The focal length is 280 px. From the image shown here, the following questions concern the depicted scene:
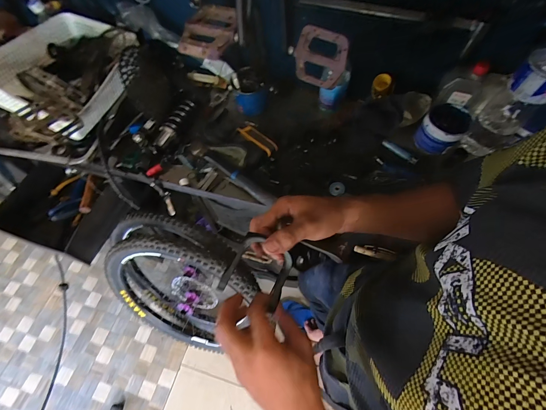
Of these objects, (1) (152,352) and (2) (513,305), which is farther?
(1) (152,352)

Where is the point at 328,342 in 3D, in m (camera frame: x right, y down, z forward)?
(0.101, 0.248, 0.497)

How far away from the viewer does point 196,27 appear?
0.469m

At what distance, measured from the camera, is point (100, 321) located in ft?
4.561

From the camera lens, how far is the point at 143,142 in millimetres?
703

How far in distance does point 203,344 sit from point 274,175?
0.932 m

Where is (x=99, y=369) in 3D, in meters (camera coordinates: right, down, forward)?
(-0.795, 0.750, 1.260)

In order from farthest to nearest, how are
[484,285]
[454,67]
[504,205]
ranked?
[454,67], [504,205], [484,285]

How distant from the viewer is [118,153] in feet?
2.464

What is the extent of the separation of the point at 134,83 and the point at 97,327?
1.272 meters

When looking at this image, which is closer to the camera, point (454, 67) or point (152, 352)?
point (454, 67)

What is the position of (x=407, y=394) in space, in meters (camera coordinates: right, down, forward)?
(0.117, 0.164, 0.239)

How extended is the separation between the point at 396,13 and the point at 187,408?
5.132ft

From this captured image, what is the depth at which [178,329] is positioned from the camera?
127.5 cm

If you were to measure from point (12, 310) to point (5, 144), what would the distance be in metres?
1.186

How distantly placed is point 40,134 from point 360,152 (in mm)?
722

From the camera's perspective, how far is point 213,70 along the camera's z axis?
0.832m

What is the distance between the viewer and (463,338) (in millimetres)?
226

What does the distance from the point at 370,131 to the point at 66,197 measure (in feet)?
3.382

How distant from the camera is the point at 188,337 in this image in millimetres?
1262

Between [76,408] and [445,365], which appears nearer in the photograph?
[445,365]

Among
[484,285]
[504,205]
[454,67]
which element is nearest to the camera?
[484,285]

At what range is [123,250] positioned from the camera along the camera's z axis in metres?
0.912
